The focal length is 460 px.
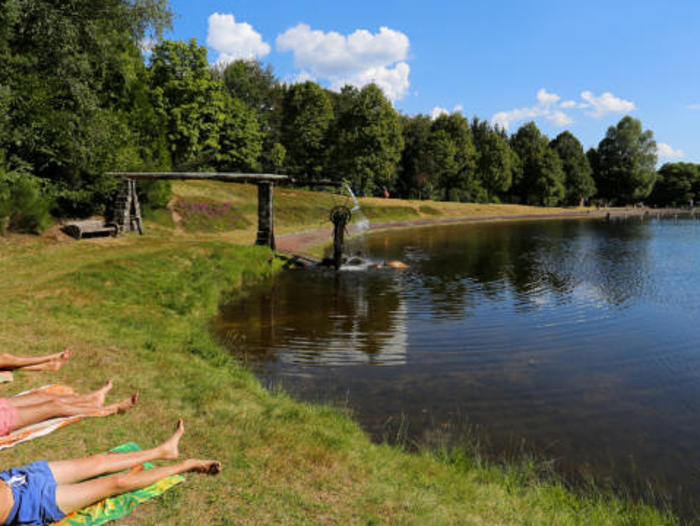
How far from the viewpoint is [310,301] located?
17.9 metres

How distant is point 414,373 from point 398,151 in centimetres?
6835

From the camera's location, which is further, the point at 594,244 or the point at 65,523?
the point at 594,244

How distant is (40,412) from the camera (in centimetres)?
580

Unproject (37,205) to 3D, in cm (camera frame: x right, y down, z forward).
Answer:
(-1376, -254, 1904)

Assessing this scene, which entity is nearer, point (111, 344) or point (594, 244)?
point (111, 344)

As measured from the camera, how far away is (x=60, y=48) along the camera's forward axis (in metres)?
18.4

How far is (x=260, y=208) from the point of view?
25926 mm

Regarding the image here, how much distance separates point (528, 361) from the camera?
1183cm

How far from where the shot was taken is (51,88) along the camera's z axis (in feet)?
62.8

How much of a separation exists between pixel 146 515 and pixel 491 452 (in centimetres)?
529

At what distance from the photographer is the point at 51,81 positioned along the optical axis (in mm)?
18877

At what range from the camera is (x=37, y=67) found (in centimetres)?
1903

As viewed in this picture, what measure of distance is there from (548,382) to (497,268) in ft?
57.8

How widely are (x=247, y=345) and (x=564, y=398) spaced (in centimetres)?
753

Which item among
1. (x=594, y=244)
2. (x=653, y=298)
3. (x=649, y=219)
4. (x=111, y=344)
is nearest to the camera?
(x=111, y=344)

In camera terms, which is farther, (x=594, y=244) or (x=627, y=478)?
(x=594, y=244)

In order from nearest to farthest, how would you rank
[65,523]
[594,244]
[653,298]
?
[65,523] < [653,298] < [594,244]

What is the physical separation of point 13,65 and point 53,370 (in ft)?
56.5

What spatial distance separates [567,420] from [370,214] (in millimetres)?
49249

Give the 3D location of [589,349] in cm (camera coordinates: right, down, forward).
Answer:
(634, 232, 1307)

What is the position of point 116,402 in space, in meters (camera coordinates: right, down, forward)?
(-3.61, 2.15, 6.81)

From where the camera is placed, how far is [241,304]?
55.2 feet
